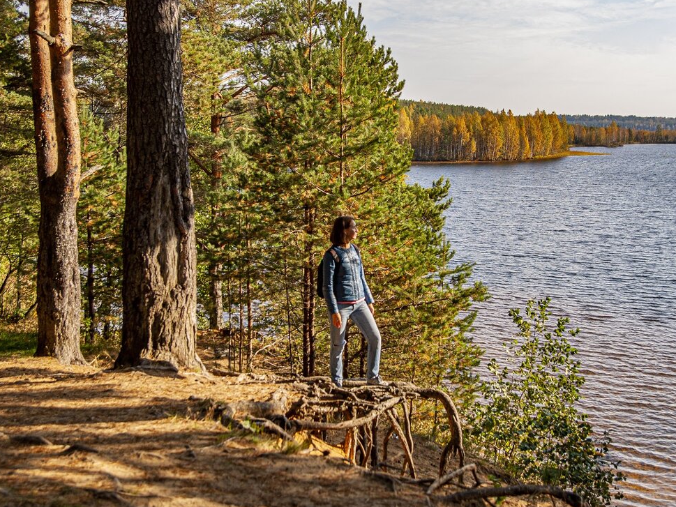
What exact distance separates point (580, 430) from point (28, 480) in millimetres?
8391

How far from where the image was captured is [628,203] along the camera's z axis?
53871 millimetres

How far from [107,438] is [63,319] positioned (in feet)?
14.8

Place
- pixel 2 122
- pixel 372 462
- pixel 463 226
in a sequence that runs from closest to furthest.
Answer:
pixel 372 462 < pixel 2 122 < pixel 463 226

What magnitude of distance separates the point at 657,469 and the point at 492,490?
10155mm

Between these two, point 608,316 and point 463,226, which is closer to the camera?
point 608,316

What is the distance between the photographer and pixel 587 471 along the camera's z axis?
27.8 feet

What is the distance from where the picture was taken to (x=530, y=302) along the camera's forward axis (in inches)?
411

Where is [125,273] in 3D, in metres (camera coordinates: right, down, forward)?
(-2.36, 0.22, 6.29)

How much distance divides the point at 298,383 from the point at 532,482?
5021 millimetres

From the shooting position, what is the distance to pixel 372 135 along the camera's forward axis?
12480 mm

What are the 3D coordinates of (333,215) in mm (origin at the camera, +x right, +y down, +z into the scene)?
(-92, -820, 12157)

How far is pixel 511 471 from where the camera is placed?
929 cm

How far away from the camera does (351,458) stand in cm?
546

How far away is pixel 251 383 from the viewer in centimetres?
586

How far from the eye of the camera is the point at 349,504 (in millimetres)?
3556

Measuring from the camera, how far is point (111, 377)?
571 centimetres

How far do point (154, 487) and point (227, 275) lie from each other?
10240mm

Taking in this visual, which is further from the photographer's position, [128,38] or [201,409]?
[128,38]

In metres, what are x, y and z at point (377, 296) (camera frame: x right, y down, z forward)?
(0.88, 0.94, 12.59)

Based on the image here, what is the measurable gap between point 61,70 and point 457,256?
26.2 m

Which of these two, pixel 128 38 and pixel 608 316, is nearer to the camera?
pixel 128 38

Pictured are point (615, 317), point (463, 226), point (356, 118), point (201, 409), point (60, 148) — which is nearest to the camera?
point (201, 409)
